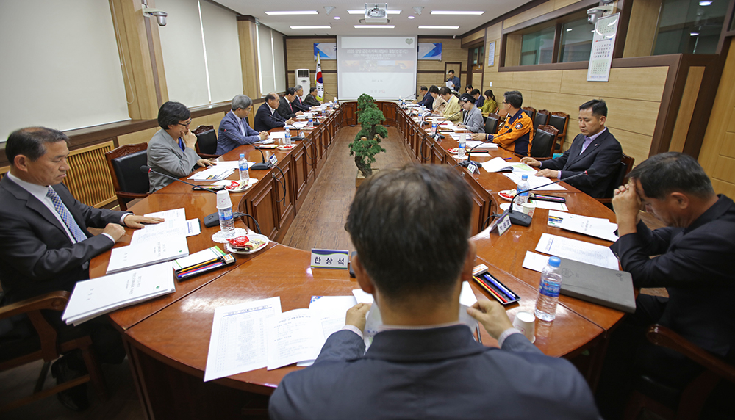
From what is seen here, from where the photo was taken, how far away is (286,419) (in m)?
0.56

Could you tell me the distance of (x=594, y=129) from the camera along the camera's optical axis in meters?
2.68

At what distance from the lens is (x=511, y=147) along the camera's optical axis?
4176mm

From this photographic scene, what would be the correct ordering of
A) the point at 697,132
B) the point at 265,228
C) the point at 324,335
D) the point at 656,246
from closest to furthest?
the point at 324,335, the point at 656,246, the point at 265,228, the point at 697,132

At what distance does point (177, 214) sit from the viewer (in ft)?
6.10

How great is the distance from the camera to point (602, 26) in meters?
4.50

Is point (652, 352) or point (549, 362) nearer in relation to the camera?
point (549, 362)

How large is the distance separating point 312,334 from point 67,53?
4.37 meters

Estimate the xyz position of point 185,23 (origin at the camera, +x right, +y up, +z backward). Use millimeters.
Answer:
(-3026, 3099, -5938)

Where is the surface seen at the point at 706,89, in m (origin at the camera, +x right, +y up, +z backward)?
(3.27, 1.17, -3.44)

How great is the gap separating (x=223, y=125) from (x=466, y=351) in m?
3.88

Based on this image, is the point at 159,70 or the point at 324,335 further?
the point at 159,70

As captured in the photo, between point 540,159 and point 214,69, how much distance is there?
256 inches

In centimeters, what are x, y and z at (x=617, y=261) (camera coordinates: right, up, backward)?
(98, -20, -140)

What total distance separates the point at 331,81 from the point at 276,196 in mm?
9939

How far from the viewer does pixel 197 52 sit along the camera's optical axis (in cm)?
643

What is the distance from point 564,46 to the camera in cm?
606

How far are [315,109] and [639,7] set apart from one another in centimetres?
596

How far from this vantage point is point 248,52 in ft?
28.0

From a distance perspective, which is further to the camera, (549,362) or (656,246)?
(656,246)

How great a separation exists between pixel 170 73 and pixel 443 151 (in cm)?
442

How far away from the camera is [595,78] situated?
4.68m

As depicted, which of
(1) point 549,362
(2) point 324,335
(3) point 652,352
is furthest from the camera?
(3) point 652,352
